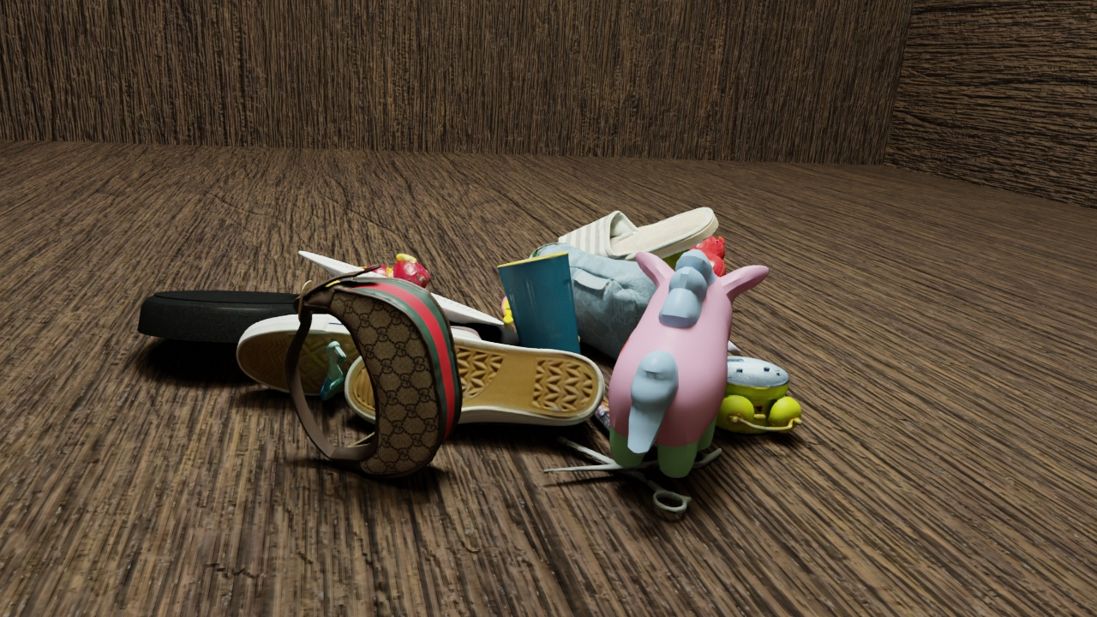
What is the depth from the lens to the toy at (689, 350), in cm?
66.0
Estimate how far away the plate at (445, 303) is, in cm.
90.0
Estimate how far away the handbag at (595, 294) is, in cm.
92.6
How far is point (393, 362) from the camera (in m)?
0.588
